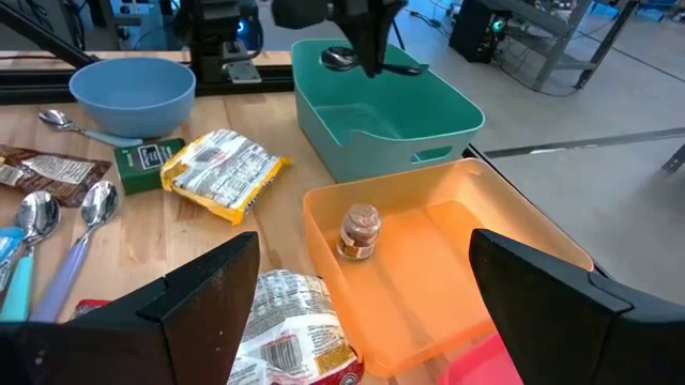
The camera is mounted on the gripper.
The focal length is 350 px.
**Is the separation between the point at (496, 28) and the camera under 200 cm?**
no

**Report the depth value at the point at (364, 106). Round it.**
63 cm

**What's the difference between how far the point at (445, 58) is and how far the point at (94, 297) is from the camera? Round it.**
300 cm

